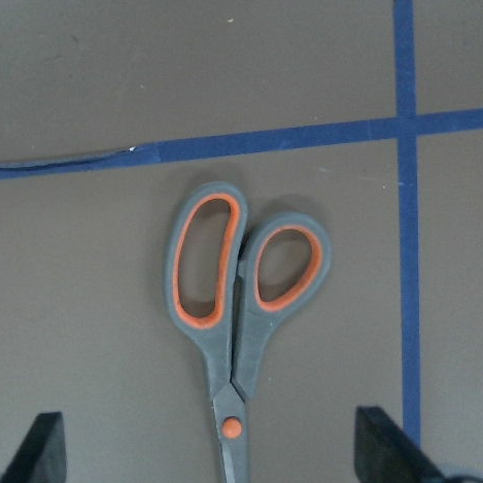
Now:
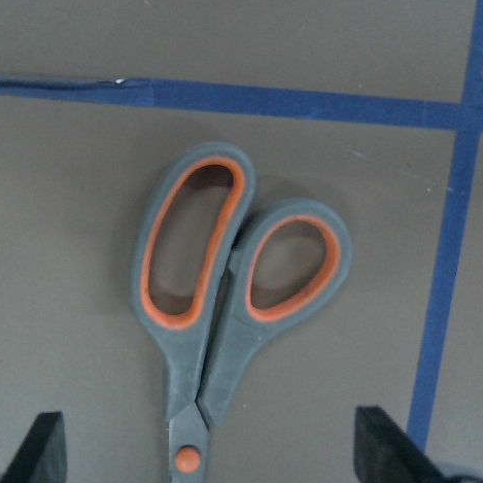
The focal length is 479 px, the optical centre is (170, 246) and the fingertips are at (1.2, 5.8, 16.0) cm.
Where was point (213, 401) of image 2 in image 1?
[244, 378]
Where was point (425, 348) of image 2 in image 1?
[405, 311]
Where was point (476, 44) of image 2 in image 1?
[400, 70]
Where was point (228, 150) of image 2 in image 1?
[222, 187]
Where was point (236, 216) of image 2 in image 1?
[237, 235]
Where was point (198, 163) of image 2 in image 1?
[201, 201]
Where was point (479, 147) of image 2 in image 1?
[417, 147]
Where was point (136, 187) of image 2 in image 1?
[158, 226]
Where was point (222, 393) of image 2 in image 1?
[250, 371]
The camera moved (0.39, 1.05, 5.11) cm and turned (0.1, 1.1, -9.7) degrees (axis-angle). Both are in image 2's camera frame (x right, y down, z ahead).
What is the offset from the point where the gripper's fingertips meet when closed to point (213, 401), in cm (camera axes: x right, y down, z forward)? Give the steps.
In image 1: (244, 378)
Lens distortion: small
With the camera's turn undone = (244, 378) rotated by (-0.1, -1.1, 9.7) degrees = (211, 388)
Disparity in y = 388 - 401 = -13 px
Pixels from centre = 388 - 246 = 142 px
Depth = (focal length × move down - pixels from centre × move ahead) / disparity = (479 × 1.05 - 142 × 5.11) / (-13) = (502.95 - 725.62) / (-13) = -222.67 / (-13) = 17.1 cm
Right of the camera = (x - centre x) × depth / focal length = (213 - 170) × 17.1 / 479 = 1.5 cm
Down from the camera = (y - centre y) × depth / focal length = (401 - 246) × 17.1 / 479 = 5.5 cm
Offset = (right, down, depth) - fingertips = (1.5, 5.5, 17.1) - (1.2, 5.8, 16.0) = (0.3, -0.3, 1.1) cm
Would closing now pinch that exact spot? maybe
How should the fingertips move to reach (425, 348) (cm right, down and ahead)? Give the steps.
In image 1: (405, 311)
Lens distortion: small
With the camera's turn undone = (405, 311) rotated by (-0.1, -1.1, 9.7) degrees = (380, 349)
Disparity in x = 380 - 425 = -45 px
Pixels from centre = 380 - 170 = 210 px
Depth = (focal length × move right - pixels from centre × move ahead) / disparity = (479 × 0.39 - 210 × 5.11) / (-45) = (186.81 - 1073.1) / (-45) = -886.29 / (-45) = 19.7 cm
Right of the camera = (x - centre x) × depth / focal length = (425 - 170) × 19.7 / 479 = 10.5 cm
Down from the camera = (y - centre y) × depth / focal length = (348 - 246) × 19.7 / 479 = 4.2 cm
Offset = (right, down, depth) - fingertips = (10.5, 4.2, 19.7) - (1.2, 5.8, 16.0) = (9.3, -1.6, 3.7) cm
Would closing now pinch that exact spot? no
